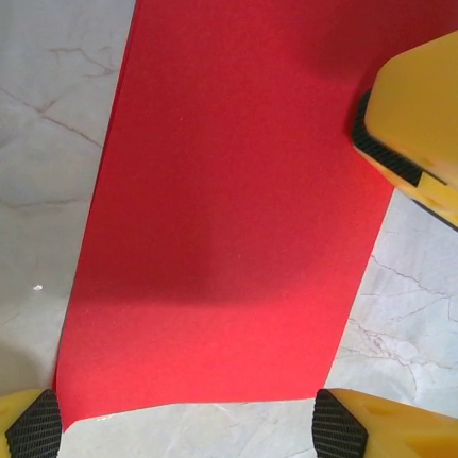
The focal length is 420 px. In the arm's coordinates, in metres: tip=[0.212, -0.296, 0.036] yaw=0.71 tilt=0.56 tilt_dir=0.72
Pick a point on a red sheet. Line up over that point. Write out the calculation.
Red sheet: pixel (238, 208)
Where the gripper would land: (143, 359)
Offset right in the image ~ 0.027 m
Offset up in the image ~ 0.037 m
Image right, in the arm's axes = (cos(yaw), sin(yaw)) = (cos(0.71), sin(0.71)) = (0.758, 0.652)
Image up, in the arm's axes = (-sin(yaw), cos(yaw)) = (-0.652, 0.758)
Move = offset right * image right + offset up * image up = 0.027 * (0.758, 0.652) + 0.037 * (-0.652, 0.758) = (-0.004, 0.046) m
Target = tip + move = (0.212, -0.296) + (-0.004, 0.046) = (0.208, -0.250) m
Length of the move = sqrt((-0.004)**2 + 0.046**2) = 0.046 m
Already lined up (within 0.02 m)? 0.046 >= 0.02, so no
